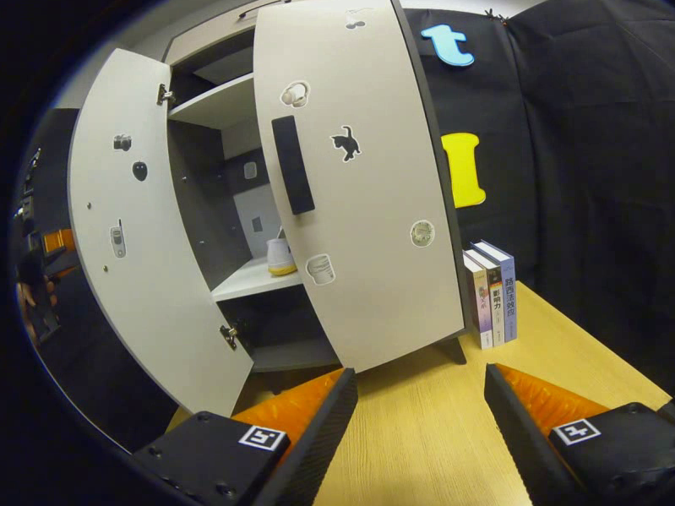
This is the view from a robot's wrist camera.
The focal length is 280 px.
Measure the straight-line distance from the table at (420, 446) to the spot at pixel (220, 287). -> 52.5 cm
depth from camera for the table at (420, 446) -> 34.2 cm
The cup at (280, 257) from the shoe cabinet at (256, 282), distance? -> 8.0 cm
